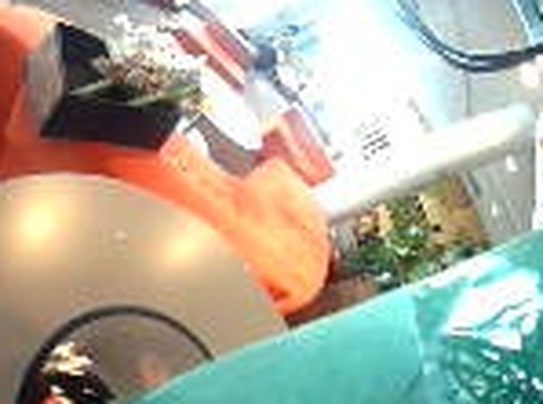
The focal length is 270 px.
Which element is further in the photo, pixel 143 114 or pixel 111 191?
pixel 143 114

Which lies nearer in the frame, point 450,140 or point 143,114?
point 143,114

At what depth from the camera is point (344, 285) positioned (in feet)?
12.69

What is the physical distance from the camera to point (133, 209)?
0.49 meters

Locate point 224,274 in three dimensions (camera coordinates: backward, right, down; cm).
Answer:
(-59.5, -10.6, 15.7)

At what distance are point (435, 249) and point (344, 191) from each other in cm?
130.7

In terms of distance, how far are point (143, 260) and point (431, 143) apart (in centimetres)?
327.1

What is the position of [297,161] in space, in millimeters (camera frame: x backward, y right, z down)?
(-3595, 310, -502)

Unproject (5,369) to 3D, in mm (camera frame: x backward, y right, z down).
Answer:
(-180, -301, 144)

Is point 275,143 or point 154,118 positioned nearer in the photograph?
point 154,118

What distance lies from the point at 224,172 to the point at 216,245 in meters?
1.10

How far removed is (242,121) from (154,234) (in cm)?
185.8

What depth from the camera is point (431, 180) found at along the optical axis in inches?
118.46

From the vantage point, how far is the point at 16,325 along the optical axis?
222 millimetres

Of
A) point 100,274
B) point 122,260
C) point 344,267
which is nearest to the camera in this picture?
point 100,274

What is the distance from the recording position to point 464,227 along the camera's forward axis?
5.64 m

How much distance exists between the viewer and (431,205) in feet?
19.71

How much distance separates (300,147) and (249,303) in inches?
129.02

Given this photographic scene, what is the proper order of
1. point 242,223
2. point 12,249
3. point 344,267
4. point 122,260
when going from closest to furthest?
point 12,249
point 122,260
point 242,223
point 344,267

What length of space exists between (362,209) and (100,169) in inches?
121.38

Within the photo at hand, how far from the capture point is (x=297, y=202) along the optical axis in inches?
98.49

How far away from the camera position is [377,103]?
5688 millimetres

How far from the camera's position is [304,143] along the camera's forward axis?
3.81 metres
